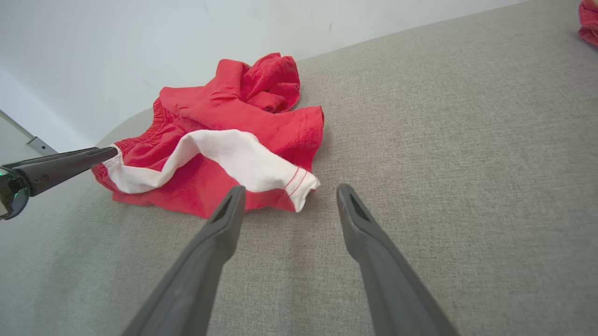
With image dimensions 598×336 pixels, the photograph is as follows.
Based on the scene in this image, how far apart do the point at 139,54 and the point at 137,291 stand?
700 mm

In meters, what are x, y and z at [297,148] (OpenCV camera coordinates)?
(-0.001, -0.028, 0.172)

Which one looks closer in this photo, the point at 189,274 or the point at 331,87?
the point at 189,274

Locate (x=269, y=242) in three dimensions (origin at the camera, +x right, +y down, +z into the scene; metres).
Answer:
(-0.022, 0.041, 0.168)

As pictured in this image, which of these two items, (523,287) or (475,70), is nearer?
(523,287)

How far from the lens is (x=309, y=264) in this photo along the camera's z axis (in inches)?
5.86

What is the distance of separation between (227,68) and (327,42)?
372 millimetres

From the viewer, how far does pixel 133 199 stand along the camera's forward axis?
0.781 feet

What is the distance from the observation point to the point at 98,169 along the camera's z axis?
252 millimetres

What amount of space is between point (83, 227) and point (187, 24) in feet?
1.721

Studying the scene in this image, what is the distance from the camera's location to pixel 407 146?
0.569 feet

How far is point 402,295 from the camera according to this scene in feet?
0.200

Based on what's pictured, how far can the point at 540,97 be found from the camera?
0.160 metres

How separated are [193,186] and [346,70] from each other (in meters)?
0.224

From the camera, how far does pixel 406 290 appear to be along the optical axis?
0.062 metres

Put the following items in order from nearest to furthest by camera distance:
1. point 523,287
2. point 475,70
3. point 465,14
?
1. point 523,287
2. point 475,70
3. point 465,14

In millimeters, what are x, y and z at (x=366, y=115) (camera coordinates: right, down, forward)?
(61, -65, 209)

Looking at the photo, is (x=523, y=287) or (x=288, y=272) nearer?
(x=523, y=287)

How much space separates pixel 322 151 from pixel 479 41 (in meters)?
0.214

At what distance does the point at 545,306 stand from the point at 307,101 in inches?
9.59

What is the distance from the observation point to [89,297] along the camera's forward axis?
202 millimetres

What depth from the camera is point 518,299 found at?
0.341 ft

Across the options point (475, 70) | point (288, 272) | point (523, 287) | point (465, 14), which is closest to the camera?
point (523, 287)
